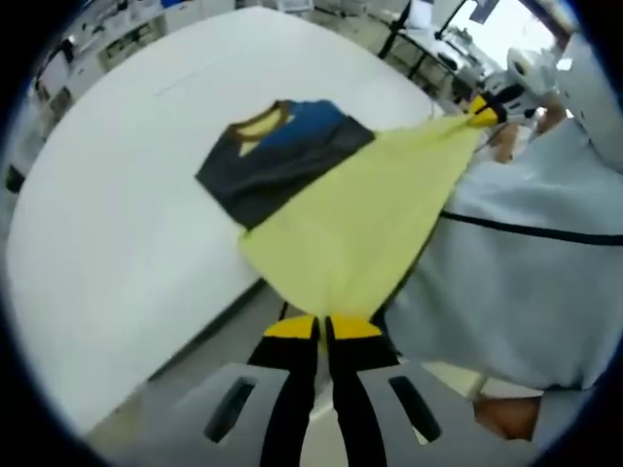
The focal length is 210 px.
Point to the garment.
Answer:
[321, 199]

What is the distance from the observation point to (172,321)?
0.244 meters

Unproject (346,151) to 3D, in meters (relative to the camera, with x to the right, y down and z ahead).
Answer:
(0.050, -0.148, 0.379)

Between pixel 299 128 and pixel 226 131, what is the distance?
0.148 metres

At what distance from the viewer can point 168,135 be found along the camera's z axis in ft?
1.059

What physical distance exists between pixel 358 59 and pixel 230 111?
494 millimetres

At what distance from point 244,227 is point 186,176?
15.5 centimetres

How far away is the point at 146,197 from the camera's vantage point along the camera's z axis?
0.929 ft

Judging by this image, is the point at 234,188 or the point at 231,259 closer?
the point at 231,259

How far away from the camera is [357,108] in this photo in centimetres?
44.2

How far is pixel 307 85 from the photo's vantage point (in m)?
0.434

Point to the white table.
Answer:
(117, 196)

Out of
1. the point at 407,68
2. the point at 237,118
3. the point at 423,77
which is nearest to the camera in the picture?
the point at 237,118

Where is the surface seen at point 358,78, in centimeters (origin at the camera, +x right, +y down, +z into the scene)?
(11.4, -44.5, 49.0)

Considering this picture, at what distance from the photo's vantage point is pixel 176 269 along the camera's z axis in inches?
10.61

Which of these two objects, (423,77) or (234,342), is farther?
(423,77)

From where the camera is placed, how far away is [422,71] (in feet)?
5.104

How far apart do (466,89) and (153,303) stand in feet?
8.868

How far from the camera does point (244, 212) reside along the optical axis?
31.6 centimetres
